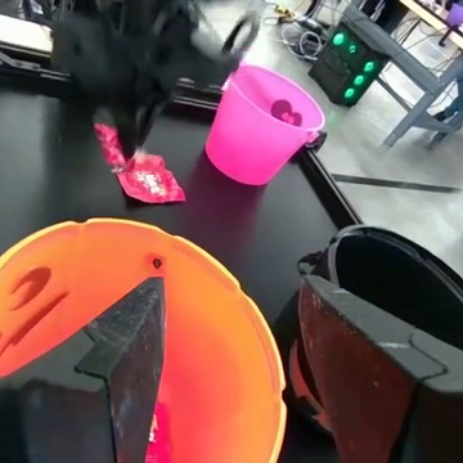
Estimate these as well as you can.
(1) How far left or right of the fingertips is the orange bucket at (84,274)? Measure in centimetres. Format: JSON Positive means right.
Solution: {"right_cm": -8.7}
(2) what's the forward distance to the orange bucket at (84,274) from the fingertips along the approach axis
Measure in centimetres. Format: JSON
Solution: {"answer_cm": 16.9}
